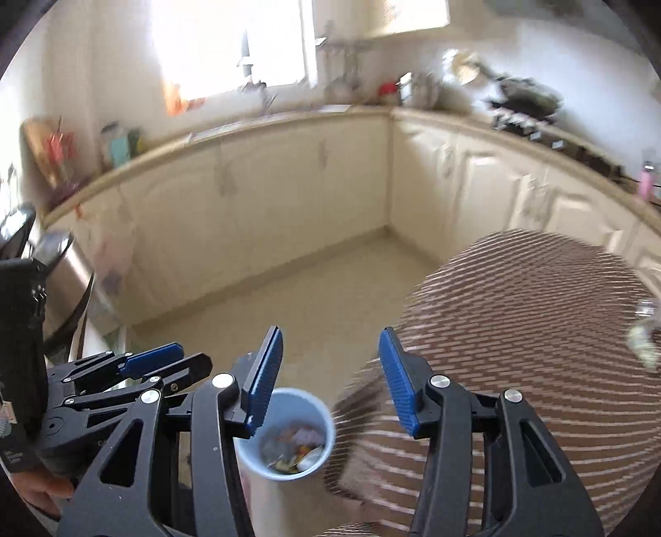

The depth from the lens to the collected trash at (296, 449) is 62.8 cm.
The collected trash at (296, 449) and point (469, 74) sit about 199.0 cm from each other.
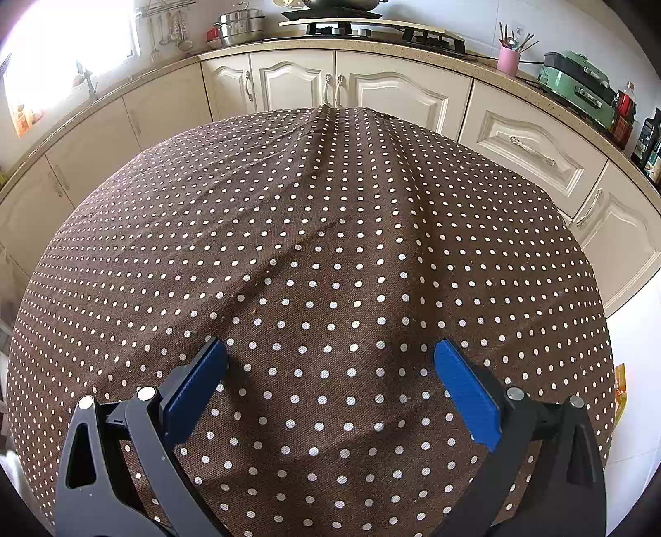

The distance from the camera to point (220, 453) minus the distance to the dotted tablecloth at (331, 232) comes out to -7.3 cm.
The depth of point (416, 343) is 10.9 cm.
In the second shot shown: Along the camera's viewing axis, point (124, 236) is 16.0 cm out.
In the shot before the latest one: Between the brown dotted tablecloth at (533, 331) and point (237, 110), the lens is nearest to the brown dotted tablecloth at (533, 331).
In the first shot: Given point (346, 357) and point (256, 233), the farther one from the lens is point (256, 233).
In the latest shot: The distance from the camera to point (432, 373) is 10.2 cm.
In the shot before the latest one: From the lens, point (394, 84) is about 136.5 cm away.
